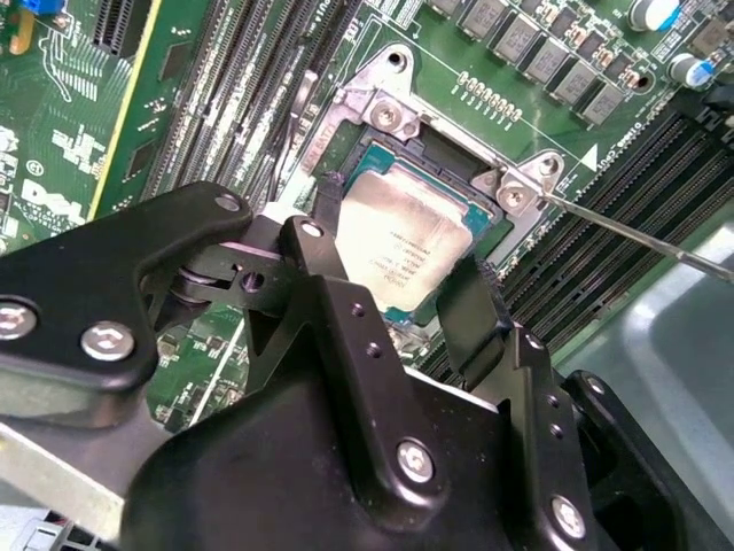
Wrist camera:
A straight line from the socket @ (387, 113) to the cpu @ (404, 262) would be 4.8 cm long.
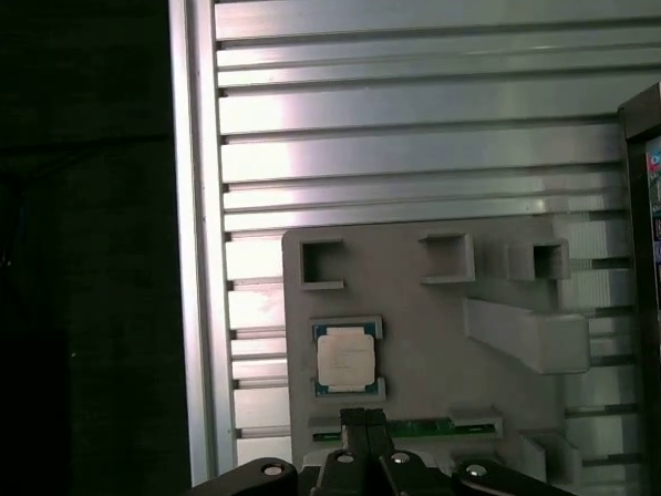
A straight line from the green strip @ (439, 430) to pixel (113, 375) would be 111.1 cm long.
